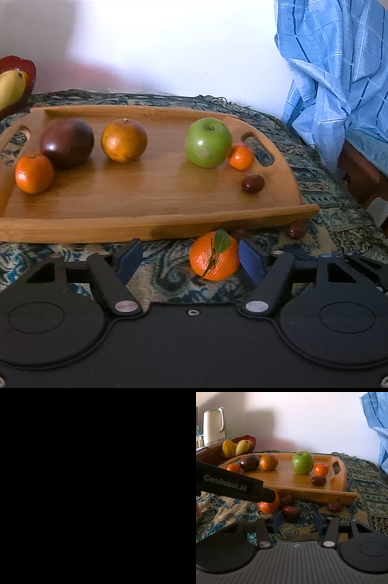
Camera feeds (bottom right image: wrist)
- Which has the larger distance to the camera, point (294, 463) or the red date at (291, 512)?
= point (294, 463)
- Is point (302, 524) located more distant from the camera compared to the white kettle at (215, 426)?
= No.
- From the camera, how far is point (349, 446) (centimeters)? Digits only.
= 57.8
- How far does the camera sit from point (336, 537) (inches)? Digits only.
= 2.5
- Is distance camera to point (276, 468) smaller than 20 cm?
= No.
